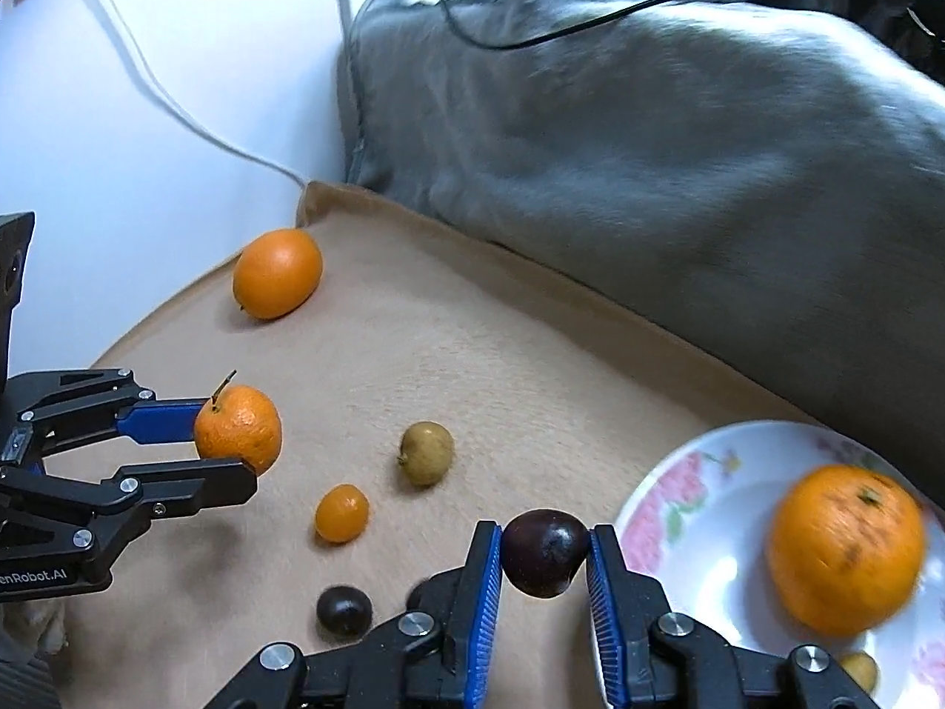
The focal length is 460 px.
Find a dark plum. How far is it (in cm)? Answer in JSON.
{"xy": [543, 552], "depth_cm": 10.8}
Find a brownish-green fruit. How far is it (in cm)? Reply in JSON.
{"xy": [426, 453], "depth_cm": 20.0}
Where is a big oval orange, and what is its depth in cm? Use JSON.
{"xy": [278, 273], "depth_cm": 27.7}
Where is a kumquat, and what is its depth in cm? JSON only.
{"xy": [341, 513], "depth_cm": 18.7}
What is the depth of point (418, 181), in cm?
33.9
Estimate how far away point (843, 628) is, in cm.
12.9
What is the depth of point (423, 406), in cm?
24.3
